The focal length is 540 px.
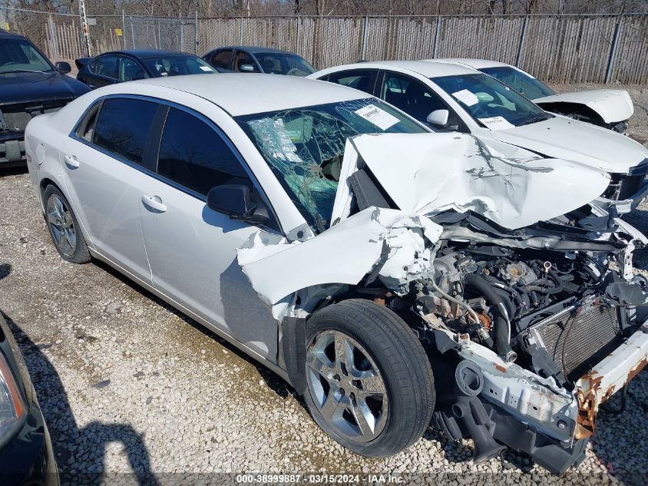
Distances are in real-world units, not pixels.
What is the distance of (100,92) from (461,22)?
14688 mm

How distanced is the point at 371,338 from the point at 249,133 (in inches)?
55.3

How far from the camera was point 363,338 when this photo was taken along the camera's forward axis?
257 centimetres

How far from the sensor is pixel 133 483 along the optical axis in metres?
2.75

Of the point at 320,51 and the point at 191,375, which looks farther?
the point at 320,51

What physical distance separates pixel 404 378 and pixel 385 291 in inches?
22.2

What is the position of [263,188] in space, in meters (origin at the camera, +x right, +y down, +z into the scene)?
(-0.33, -0.30, 2.96)

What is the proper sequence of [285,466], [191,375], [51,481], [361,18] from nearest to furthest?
[51,481] < [285,466] < [191,375] < [361,18]

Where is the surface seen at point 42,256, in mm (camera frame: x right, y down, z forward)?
(-2621, 122, 5045)

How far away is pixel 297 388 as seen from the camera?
116 inches

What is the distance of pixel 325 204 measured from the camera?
3066 mm

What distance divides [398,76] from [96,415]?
4906 millimetres

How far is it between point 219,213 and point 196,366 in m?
1.12

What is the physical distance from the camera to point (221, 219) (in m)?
3.11

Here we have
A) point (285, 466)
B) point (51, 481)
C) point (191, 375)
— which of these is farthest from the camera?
point (191, 375)

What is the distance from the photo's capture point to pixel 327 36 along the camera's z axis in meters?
18.9

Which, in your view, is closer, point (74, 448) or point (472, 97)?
point (74, 448)

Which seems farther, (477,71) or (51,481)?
(477,71)

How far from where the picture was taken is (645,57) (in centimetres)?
1460

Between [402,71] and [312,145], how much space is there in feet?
11.4

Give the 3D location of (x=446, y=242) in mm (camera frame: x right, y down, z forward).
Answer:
(733, -5, 3238)

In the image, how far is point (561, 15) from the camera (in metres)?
15.3

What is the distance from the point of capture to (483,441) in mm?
2476
